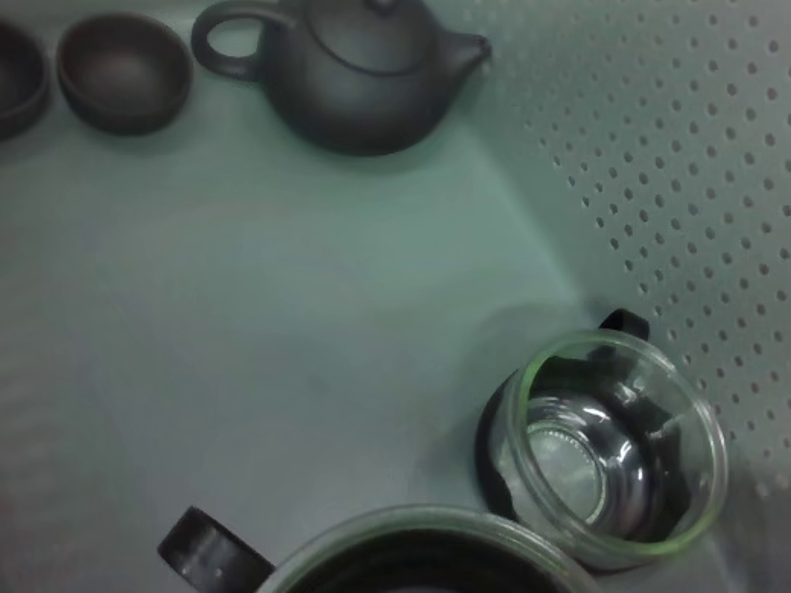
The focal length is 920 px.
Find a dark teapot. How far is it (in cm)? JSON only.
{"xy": [355, 61], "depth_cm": 34.5}
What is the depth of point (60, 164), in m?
0.34
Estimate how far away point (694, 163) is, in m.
0.31
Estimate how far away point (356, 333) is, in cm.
34.3
